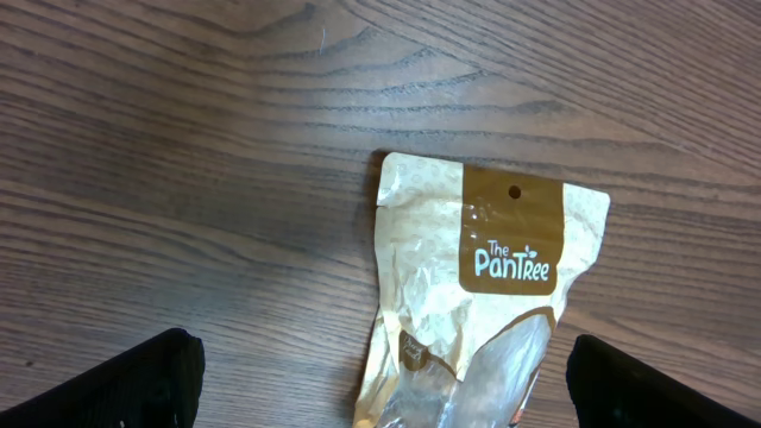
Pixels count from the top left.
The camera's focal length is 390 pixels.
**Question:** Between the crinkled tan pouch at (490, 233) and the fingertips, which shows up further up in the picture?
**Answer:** the crinkled tan pouch at (490, 233)

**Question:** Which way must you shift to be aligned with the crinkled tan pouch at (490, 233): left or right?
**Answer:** right

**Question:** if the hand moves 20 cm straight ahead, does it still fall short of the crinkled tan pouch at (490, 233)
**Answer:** no

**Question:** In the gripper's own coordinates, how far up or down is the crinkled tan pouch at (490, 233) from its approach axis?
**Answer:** down 2.5 cm

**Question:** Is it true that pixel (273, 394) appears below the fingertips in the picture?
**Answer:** yes

